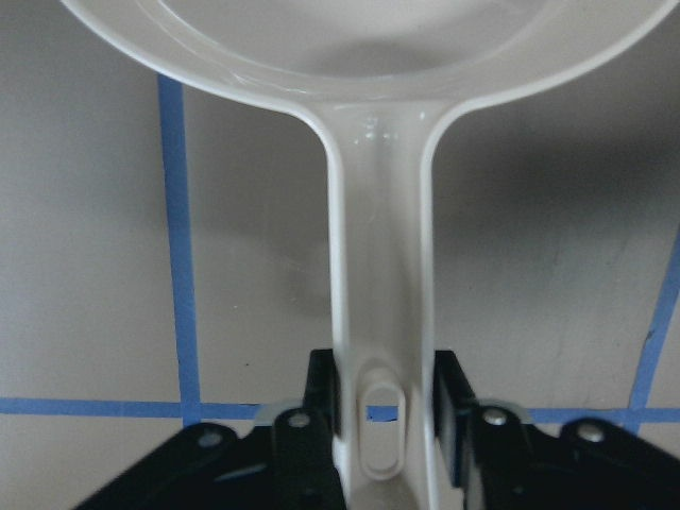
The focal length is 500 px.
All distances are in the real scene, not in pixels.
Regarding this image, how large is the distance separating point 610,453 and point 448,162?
0.147 meters

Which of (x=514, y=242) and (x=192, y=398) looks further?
(x=192, y=398)

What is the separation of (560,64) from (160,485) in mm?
165

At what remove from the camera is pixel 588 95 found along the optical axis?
0.698 ft

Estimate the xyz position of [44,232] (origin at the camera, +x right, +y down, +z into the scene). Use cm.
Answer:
(-13.7, -1.0, 22.2)

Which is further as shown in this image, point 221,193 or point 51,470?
point 51,470

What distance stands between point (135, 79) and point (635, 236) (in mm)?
235

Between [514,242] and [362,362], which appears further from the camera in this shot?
[514,242]

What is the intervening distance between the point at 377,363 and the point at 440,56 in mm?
128

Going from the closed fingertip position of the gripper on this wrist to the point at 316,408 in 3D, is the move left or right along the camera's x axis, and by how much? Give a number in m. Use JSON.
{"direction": "left", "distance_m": 0.019}

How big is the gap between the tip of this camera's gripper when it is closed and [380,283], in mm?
29

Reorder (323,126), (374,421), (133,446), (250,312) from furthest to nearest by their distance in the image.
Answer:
(133,446)
(250,312)
(374,421)
(323,126)

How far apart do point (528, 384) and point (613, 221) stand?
3.67 inches

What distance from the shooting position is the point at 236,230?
22.6cm

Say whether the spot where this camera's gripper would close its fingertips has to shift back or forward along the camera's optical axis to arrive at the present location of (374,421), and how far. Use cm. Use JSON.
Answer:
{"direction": "forward", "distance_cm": 2.0}

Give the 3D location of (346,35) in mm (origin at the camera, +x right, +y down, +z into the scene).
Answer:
(-1, -89, 202)

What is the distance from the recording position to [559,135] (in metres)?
0.218

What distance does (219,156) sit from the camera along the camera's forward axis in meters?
0.215

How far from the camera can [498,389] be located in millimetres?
261

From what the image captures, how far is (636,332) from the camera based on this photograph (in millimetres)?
253

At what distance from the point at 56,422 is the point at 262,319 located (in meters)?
0.124

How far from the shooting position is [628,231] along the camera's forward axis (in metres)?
0.234

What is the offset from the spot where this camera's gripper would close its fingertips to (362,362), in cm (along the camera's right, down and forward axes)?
(-0.7, -0.3, 0.2)

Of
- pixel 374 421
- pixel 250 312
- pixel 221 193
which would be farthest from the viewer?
pixel 250 312

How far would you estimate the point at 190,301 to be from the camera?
23.7 cm

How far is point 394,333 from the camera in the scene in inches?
6.40

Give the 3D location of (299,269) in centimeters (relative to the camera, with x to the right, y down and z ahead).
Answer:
(-2.3, 0.7, 23.4)
